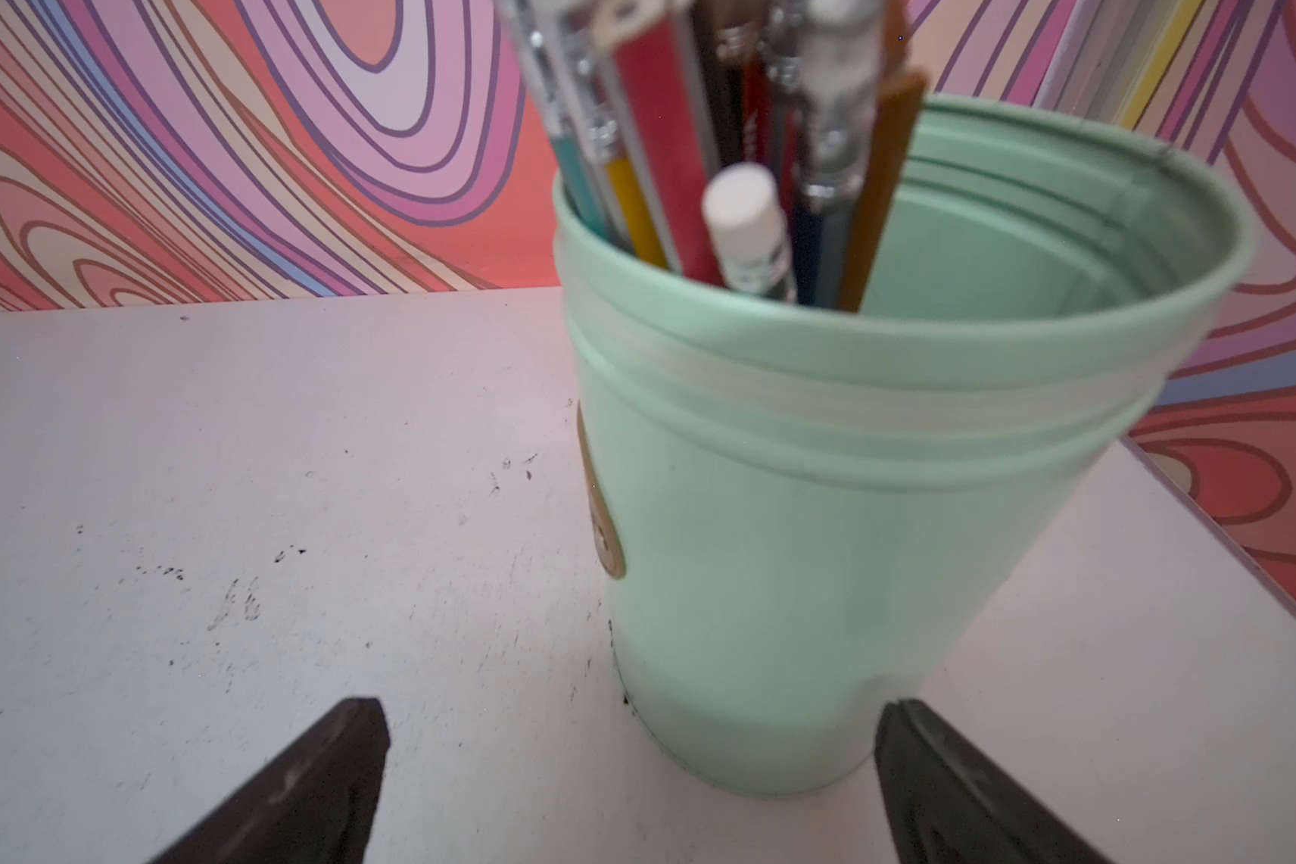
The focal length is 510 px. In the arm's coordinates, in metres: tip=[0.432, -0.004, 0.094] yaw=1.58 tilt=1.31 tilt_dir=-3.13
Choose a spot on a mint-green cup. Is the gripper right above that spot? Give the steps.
Mint-green cup: at (1070, 218)
Spot straight below the gripper: (645, 851)
Offset right in the picture ≈ 0.088 m
Offset up in the picture ≈ 0.068 m
Picture right, in the arm's axes = (cos(yaw), sin(yaw)) = (cos(1.58), sin(1.58)) = (-0.009, 1.000)
Picture up, in the arm's axes = (-sin(yaw), cos(yaw)) = (-1.000, -0.009)
Move = offset right · picture right + offset up · picture up = 0.088 · (-0.009, 1.000) + 0.068 · (-1.000, -0.009) = (-0.069, 0.087) m
Target = tip + move = (0.432, -0.004) + (-0.069, 0.087) = (0.363, 0.083) m
Distance to move = √((-0.069)² + 0.087²) = 0.111 m
Lined up (within 0.02 m)? 0.111 ≥ 0.02, so no
